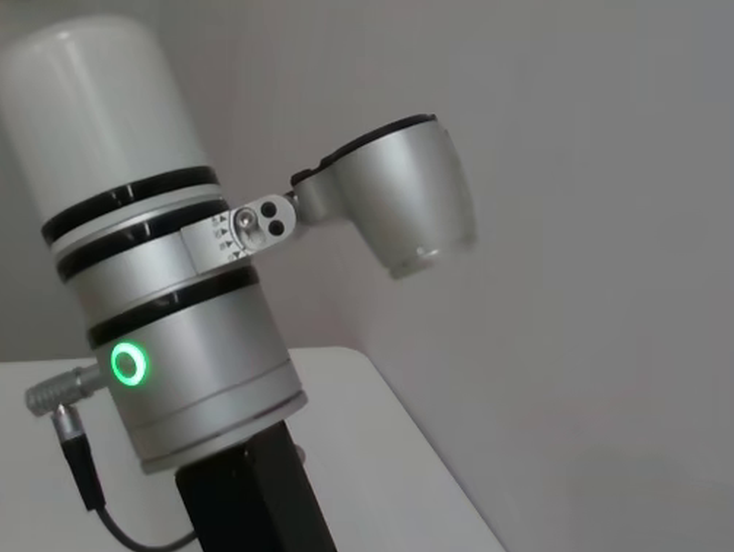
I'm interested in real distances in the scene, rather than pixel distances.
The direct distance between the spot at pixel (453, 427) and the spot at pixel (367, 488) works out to 0.089 m.
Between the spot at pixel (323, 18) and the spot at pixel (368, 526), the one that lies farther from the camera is the spot at pixel (323, 18).
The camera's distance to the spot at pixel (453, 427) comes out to 0.725 m.
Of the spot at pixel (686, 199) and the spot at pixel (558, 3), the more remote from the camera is the spot at pixel (558, 3).
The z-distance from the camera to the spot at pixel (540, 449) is 0.627 m.
